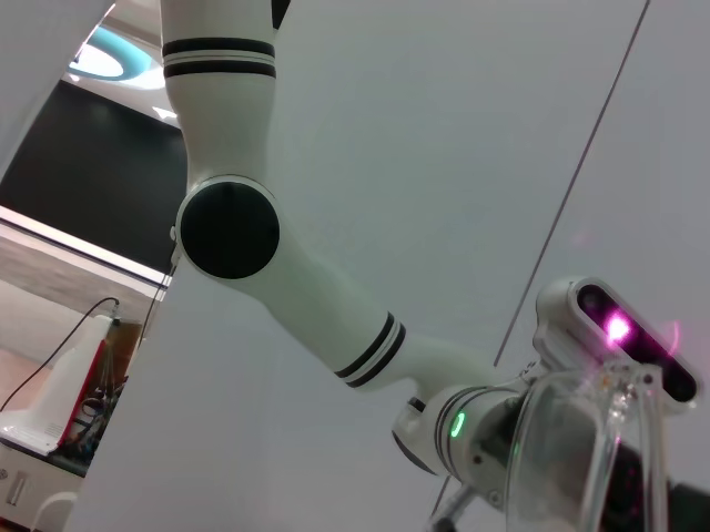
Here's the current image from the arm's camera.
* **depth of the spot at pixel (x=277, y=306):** 41.2 centimetres
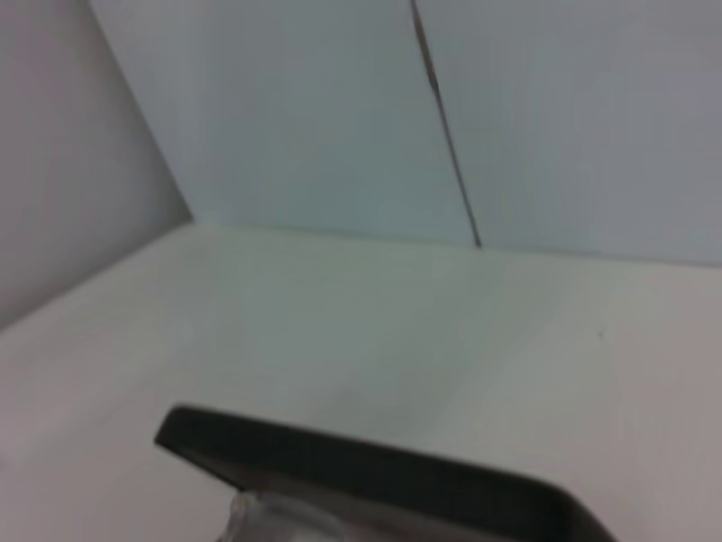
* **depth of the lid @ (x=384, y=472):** 19.8 centimetres
